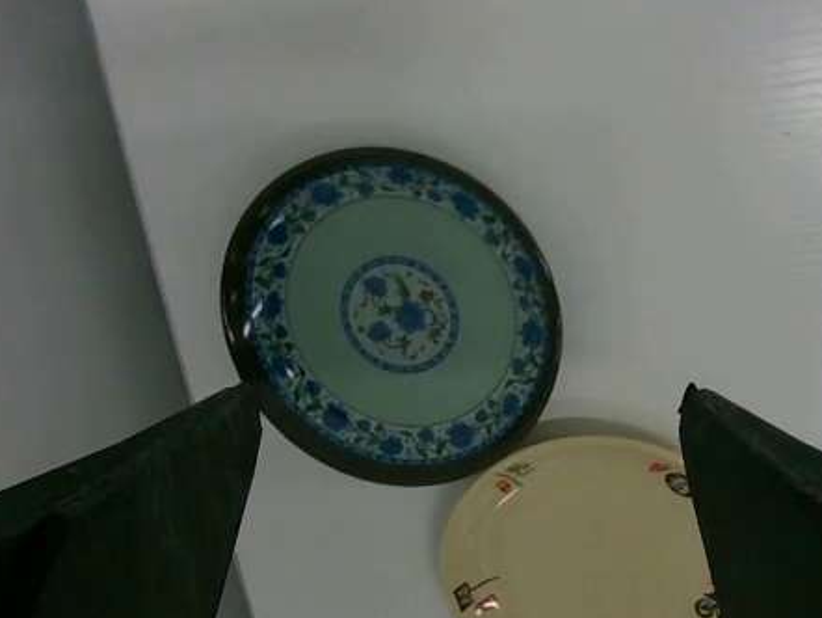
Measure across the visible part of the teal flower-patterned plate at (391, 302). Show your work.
Physical span: about 15.0 cm
Edge pixels: (294, 168), (490, 462)
Span in the image = sqrt((490 - 294)^2 + (462 - 168)^2) = 353 px
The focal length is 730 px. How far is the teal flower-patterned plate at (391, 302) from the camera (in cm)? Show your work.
Depth = focal length * physical span / span in the image = 730 * 15.0 / 353 = 31.0 cm
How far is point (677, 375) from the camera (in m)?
0.308
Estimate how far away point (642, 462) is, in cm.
31.6
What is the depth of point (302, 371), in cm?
33.7
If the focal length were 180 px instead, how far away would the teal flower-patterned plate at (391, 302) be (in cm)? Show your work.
Depth = focal length * physical span / span in the image = 180 * 15.0 / 353 = 7.6 cm
